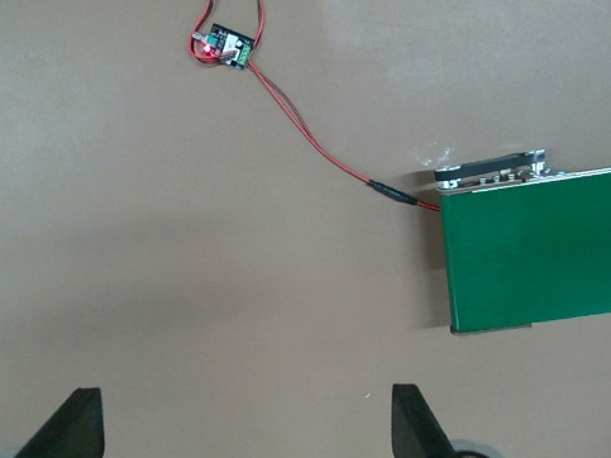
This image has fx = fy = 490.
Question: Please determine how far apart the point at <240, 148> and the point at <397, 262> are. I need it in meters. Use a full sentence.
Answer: The point at <240, 148> and the point at <397, 262> are 0.226 meters apart.

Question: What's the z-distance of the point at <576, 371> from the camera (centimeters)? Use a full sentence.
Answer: Looking through the camera, the point at <576, 371> is about 61.6 centimeters away.

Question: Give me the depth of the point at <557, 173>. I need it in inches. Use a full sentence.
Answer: The point at <557, 173> appears at a camera distance of 19.7 inches.

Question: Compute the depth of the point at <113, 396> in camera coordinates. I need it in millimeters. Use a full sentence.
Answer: The point at <113, 396> lies at roughly 617 millimeters from the camera.

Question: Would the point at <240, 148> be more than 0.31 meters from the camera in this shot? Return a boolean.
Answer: true

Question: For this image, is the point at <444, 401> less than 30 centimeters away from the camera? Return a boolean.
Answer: false

